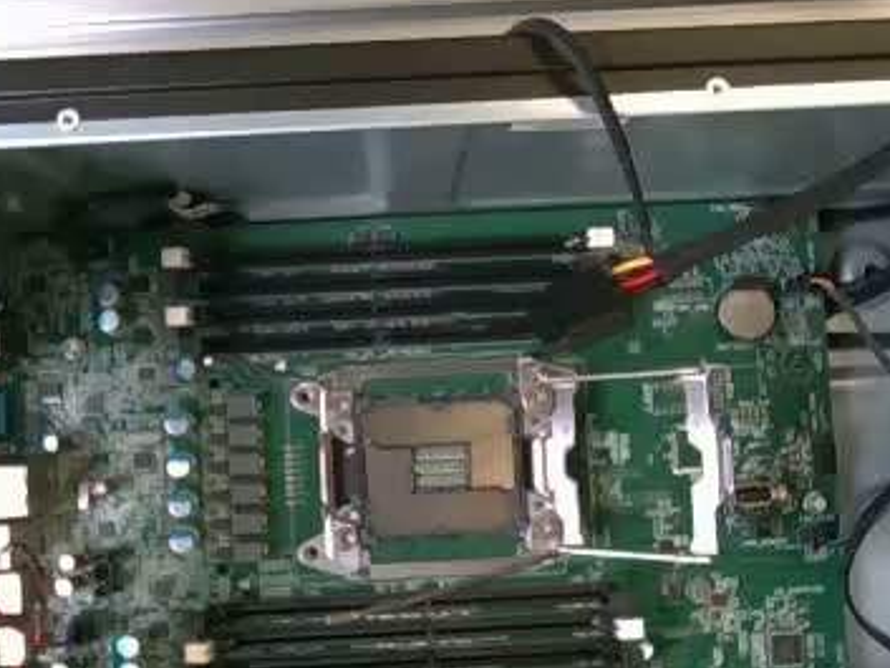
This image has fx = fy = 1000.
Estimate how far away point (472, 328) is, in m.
0.355
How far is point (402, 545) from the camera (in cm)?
35.2
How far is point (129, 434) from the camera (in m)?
0.354
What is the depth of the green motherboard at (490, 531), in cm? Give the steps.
Actual span ≈ 28.4 cm
Opposite edges: (34, 563), (832, 508)
Apparent span = √((832 − 34)² + (563 − 508)²) = 800 px
Distance from the camera = focal length × actual span / apparent span = 1000 × 28.4 / 800 = 35.5 cm
